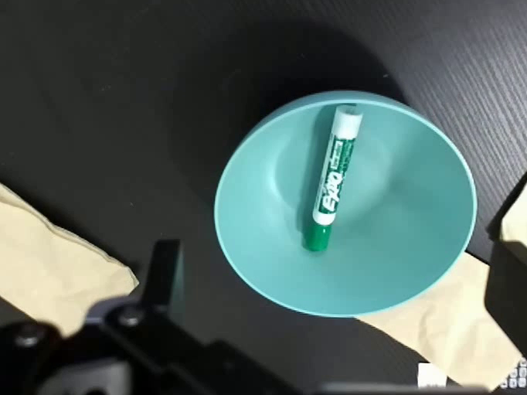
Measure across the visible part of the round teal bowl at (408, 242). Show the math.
Physical span: about 17.3 cm
Edge pixels: (246, 136), (441, 278)
Apparent span = sqrt((441 - 246)^2 + (278 - 136)^2) = 241 px
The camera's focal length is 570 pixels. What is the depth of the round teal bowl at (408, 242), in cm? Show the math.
Depth = focal length * physical span / apparent span = 570 * 17.3 / 241 = 40.9 cm
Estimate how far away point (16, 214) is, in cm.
47.1
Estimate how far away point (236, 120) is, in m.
0.420
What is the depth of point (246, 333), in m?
0.532
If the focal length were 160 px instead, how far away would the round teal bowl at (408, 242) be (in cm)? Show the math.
Depth = focal length * physical span / apparent span = 160 * 17.3 / 241 = 11.5 cm
